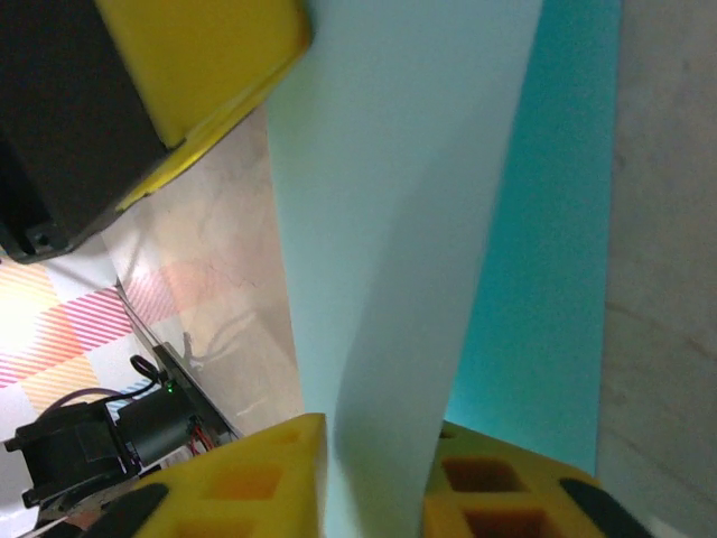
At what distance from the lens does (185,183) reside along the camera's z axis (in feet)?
0.704

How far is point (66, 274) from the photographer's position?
24.79 inches

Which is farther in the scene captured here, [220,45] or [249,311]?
[249,311]

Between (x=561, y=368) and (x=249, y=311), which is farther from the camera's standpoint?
(x=249, y=311)

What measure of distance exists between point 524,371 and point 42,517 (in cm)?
41.2

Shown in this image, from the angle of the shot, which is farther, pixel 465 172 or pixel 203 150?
pixel 203 150

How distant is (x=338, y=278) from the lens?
12.6 cm

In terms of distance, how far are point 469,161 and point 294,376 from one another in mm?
141

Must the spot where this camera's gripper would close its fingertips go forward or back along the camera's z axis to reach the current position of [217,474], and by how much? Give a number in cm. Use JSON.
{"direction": "back", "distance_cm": 2.4}

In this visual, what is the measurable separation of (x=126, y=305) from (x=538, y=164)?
679 millimetres

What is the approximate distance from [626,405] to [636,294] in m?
0.021

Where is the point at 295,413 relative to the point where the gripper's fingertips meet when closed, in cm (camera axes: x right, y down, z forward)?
(-3.0, 3.4, 11.9)

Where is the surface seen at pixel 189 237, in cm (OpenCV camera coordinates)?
(-9.1, -1.9, 24.4)

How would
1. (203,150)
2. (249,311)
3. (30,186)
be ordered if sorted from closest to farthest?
(30,186)
(203,150)
(249,311)

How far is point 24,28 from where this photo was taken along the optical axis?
7.4 cm

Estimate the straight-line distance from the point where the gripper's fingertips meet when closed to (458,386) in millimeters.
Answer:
29

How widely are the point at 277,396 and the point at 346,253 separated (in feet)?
0.431

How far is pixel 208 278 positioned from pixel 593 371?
0.682ft

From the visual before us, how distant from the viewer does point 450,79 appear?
7.6 cm

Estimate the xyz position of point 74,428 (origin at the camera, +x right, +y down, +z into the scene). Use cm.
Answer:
(-24.0, 13.6, 37.5)

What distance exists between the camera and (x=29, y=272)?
0.600 m

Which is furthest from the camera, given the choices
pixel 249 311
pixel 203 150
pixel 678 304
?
pixel 249 311

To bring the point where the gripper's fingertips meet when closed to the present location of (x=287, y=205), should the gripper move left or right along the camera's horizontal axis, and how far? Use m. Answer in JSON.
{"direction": "left", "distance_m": 0.022}

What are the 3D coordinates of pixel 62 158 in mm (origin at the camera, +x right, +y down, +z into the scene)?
(-54, -21, 81)

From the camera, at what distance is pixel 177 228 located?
256mm

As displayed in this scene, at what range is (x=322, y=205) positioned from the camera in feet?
0.399

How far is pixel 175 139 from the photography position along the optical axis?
85 mm
